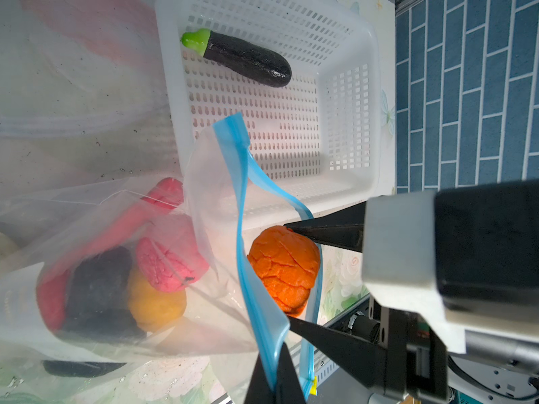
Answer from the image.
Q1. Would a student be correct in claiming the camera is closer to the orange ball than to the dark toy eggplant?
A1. yes

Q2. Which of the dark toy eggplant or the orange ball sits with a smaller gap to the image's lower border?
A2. the orange ball

